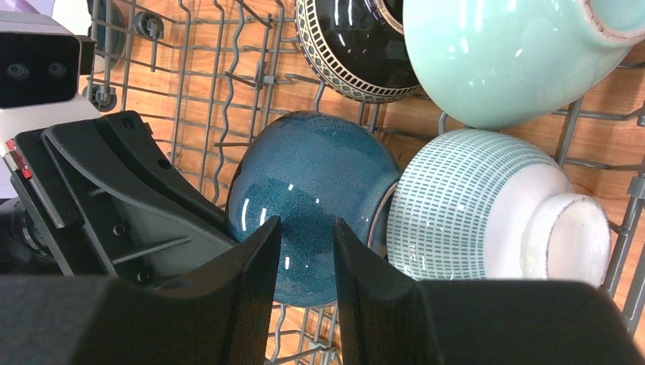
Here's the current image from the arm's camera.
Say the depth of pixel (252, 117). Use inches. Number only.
13
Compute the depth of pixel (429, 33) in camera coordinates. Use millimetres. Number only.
154
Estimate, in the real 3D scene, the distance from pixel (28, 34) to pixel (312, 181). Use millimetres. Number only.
157
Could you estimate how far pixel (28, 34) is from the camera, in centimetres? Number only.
16
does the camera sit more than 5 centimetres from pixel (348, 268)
yes
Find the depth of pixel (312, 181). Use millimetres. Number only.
152
